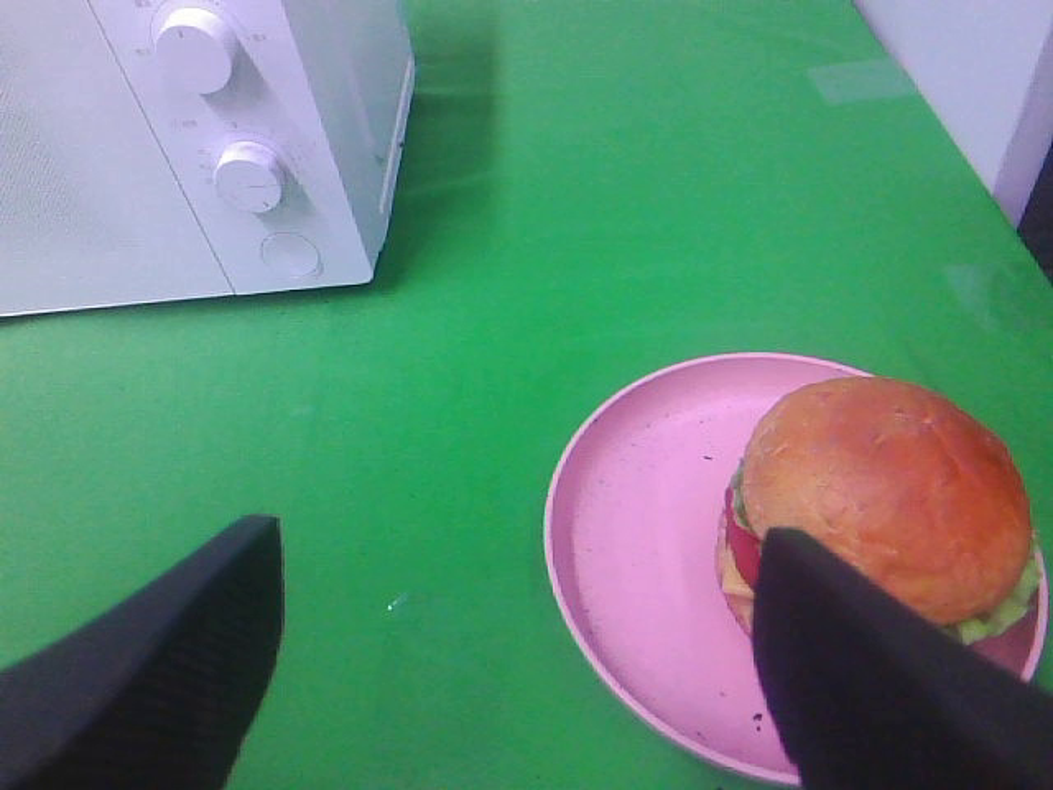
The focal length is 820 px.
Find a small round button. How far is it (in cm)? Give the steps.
Location: (287, 254)
Edges: (260, 255), (318, 255)
Apparent span = 318 − 260 = 58 px
Physical span ≈ 3.5 cm
Distance = focal length × physical span / apparent span = 820 × 3.5 / 58 = 49.5 cm
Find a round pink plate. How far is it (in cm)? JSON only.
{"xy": [642, 478], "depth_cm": 41.3}
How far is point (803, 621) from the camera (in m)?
0.11
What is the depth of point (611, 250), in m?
0.54
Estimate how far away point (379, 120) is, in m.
0.56
